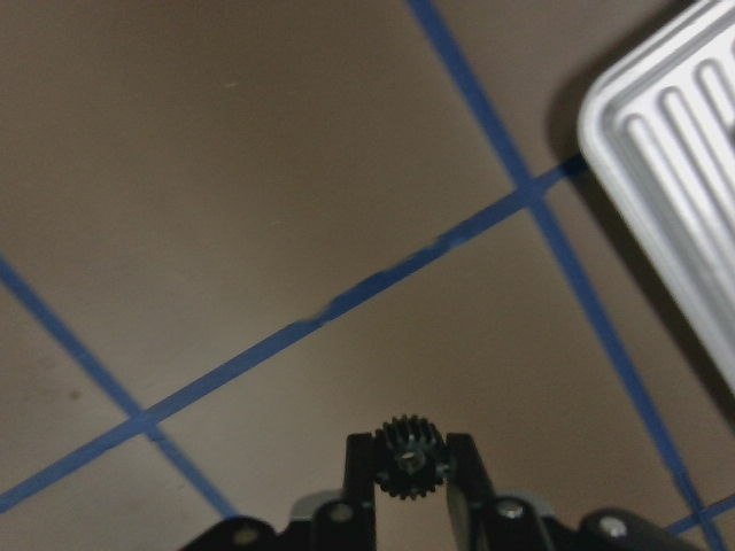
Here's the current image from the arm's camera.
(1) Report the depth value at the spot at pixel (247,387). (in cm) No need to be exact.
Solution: 29 cm
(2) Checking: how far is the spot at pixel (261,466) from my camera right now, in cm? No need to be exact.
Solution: 30 cm
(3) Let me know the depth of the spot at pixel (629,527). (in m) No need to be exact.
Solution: 0.10 m
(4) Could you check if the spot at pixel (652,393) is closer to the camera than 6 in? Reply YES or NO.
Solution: NO
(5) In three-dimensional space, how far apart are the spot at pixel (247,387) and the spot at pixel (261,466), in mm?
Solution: 52 mm
